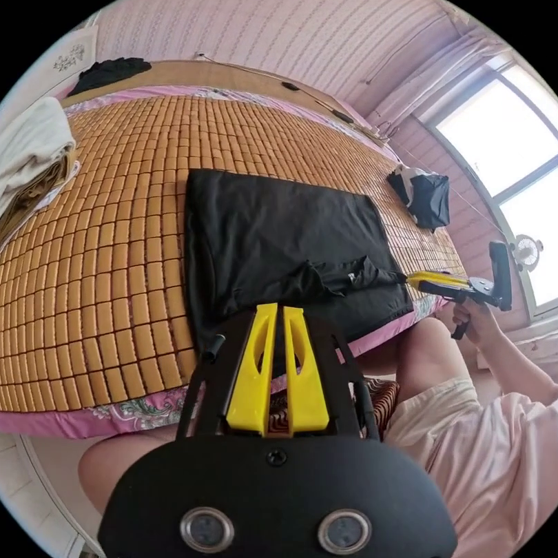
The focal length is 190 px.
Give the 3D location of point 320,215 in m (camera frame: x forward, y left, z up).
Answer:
(0.394, -0.087, 0.134)

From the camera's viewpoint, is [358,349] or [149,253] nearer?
[149,253]

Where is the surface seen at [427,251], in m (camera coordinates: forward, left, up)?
(0.628, -0.581, 0.125)

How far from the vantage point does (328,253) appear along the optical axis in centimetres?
35.7

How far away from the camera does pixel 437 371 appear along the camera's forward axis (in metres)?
0.298

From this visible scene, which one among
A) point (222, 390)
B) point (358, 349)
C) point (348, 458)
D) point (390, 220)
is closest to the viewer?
point (348, 458)

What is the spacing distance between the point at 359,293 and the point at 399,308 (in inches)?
5.25

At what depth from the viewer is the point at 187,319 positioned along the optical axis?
22.4 centimetres

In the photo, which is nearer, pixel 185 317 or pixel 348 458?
pixel 348 458

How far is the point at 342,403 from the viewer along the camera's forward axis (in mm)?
59

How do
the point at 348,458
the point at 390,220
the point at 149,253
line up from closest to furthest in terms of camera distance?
the point at 348,458
the point at 149,253
the point at 390,220

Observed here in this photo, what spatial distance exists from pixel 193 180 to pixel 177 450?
1.164ft

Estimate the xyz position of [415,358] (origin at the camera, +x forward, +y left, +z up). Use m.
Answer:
(0.375, -0.335, -0.185)

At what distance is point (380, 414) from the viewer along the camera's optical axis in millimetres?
271

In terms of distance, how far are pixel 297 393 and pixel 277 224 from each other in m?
0.306

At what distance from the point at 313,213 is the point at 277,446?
40.0cm

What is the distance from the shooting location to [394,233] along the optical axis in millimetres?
540

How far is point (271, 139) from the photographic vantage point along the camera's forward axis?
49.1cm

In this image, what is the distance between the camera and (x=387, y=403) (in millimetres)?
290

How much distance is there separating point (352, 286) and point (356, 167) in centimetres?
55.8

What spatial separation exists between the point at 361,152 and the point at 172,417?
1.112 metres

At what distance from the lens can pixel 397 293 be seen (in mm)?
399

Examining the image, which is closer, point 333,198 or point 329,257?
point 329,257
